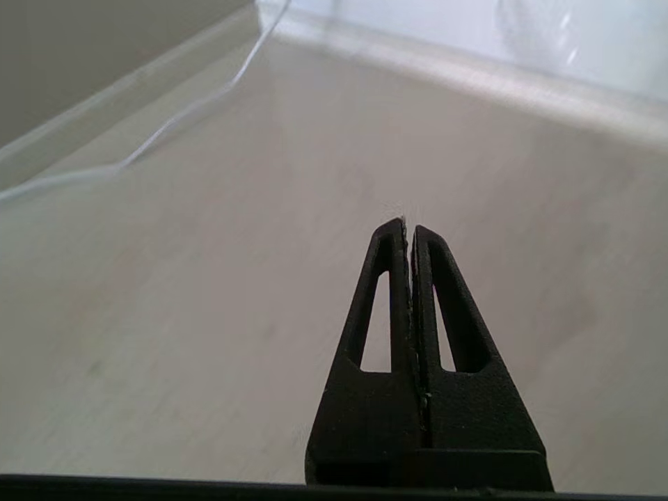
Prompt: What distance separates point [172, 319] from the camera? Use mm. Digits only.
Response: 460

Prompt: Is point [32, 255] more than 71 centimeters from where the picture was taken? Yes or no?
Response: No

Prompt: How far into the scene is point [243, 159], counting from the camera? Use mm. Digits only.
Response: 614

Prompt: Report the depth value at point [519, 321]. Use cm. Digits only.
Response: 42.2

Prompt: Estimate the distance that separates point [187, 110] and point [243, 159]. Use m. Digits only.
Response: 0.168

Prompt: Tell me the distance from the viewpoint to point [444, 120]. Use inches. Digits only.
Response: 25.1

